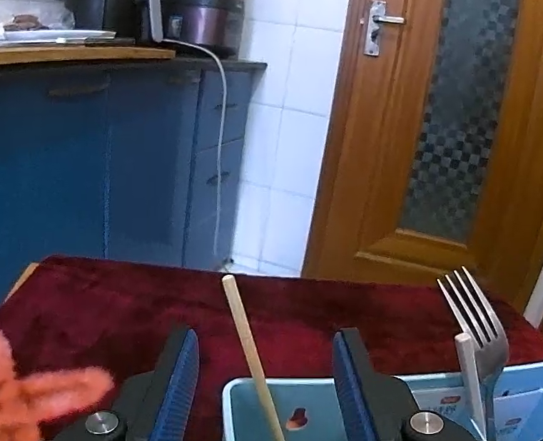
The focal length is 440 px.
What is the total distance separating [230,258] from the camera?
174.9 centimetres

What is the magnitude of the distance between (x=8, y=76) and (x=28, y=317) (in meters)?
0.415

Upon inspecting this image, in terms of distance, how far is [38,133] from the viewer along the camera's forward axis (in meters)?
0.651

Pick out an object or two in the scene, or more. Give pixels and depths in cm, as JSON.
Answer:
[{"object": "metal fork", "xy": [476, 322], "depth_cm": 19.8}, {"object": "wooden door", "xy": [465, 58], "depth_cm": 121.4}, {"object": "white chopstick", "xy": [469, 372], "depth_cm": 19.0}, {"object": "wooden chopstick", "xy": [251, 357], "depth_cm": 16.8}]

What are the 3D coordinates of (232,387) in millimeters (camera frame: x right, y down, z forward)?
(-16, 70, 175)

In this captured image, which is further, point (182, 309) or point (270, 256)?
point (270, 256)

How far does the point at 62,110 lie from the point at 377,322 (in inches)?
24.19

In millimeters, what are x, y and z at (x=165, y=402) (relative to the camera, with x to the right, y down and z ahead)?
(-21, 36, 81)

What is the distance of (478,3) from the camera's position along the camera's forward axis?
3.752ft

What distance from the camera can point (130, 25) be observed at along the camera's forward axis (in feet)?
3.355

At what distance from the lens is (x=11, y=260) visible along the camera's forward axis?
0.661m

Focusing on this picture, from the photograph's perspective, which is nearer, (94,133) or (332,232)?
(94,133)

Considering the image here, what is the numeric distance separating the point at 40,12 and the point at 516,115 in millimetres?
1488

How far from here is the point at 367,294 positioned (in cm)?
46.9

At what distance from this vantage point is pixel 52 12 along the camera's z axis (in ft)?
3.478

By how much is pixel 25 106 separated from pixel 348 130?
0.993 metres

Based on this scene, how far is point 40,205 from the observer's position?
702 millimetres
